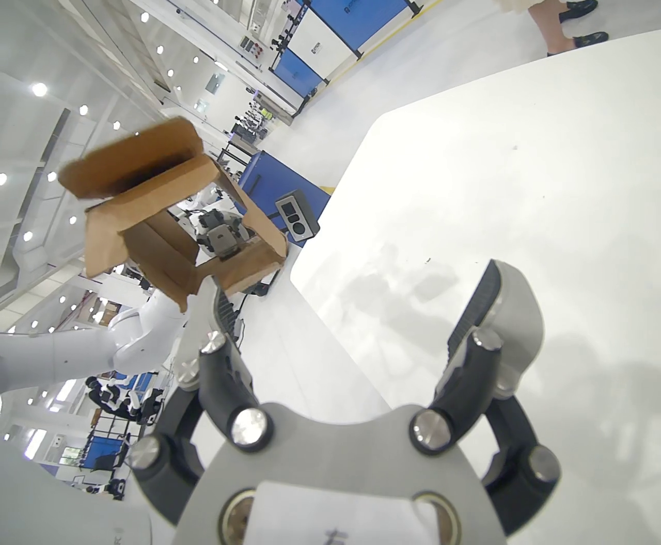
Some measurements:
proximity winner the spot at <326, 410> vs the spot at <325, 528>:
The spot at <325, 528>.
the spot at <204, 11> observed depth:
393.4 centimeters.
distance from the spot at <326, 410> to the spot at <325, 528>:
167.0 centimeters.
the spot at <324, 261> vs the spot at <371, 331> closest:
The spot at <371, 331>.
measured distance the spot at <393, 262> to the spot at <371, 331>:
12.6 centimeters.
